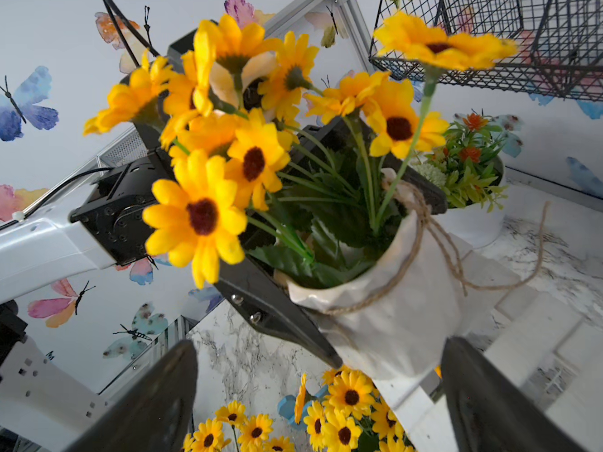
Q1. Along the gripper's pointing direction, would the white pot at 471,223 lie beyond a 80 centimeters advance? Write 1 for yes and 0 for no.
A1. 0

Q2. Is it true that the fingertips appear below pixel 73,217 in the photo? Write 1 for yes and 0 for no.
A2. 1

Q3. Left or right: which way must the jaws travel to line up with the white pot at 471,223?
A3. right

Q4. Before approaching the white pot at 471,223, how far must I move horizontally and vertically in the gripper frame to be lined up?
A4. 22.8 centimeters right, then 15.6 centimeters down

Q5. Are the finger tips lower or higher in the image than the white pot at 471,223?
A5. lower

